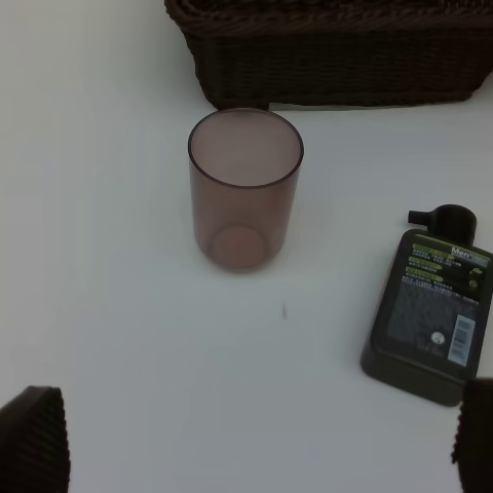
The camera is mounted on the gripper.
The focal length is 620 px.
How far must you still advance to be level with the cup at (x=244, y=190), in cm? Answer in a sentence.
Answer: For the fingertips to be even with the cup at (x=244, y=190), the arm must advance 23.7 centimeters.
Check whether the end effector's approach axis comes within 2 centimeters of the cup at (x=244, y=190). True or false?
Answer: false
